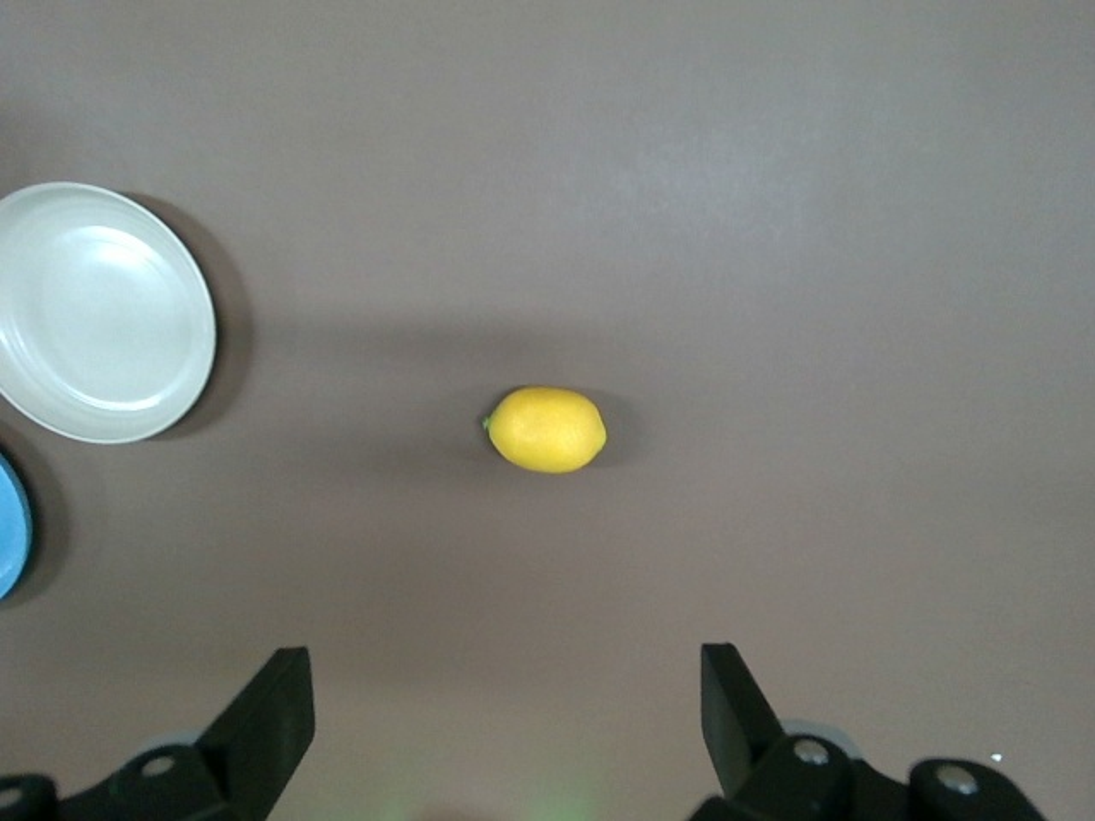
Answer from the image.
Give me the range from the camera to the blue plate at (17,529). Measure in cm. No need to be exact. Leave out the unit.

56

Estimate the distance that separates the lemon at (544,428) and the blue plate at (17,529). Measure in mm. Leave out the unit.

464

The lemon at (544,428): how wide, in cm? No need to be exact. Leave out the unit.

7

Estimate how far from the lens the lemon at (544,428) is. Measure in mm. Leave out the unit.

473

